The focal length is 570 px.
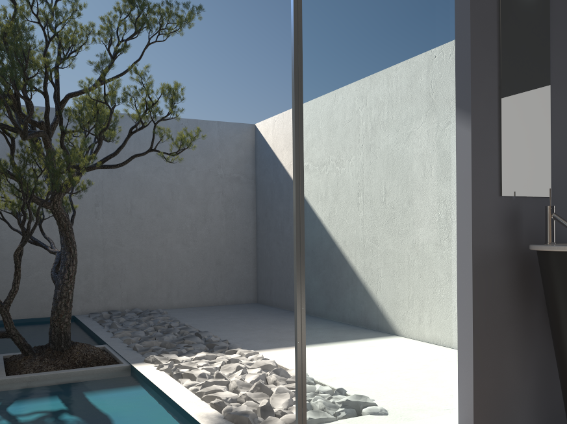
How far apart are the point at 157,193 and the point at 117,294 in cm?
151

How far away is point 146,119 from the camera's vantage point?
439cm

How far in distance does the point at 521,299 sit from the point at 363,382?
95 centimetres

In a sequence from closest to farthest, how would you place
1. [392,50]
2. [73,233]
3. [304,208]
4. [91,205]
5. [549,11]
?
1. [304,208]
2. [392,50]
3. [549,11]
4. [73,233]
5. [91,205]

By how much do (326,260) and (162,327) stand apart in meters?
4.21

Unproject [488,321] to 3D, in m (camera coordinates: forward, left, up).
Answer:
(2.79, -0.99, -0.53)

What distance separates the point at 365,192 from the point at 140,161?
19.5 ft

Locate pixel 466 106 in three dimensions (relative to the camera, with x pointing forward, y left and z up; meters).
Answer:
(2.81, -0.87, 0.50)

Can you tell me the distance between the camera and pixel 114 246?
25.6ft

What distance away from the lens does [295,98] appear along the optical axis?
2459 millimetres

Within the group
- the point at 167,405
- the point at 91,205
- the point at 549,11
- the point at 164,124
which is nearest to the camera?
the point at 549,11

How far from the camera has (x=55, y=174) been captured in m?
4.01

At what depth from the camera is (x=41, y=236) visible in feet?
24.2

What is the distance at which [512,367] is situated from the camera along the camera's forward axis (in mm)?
2857

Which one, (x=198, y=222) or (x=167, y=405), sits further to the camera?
(x=198, y=222)

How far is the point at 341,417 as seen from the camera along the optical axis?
252cm

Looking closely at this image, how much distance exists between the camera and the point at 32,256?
7312 mm

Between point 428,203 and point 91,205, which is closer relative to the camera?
point 428,203

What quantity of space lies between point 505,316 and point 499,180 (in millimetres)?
672

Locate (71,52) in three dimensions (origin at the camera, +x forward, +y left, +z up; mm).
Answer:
(4546, 1674, 1254)

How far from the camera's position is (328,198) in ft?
8.30

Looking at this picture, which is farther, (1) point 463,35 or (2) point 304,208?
(1) point 463,35

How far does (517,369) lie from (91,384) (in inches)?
115
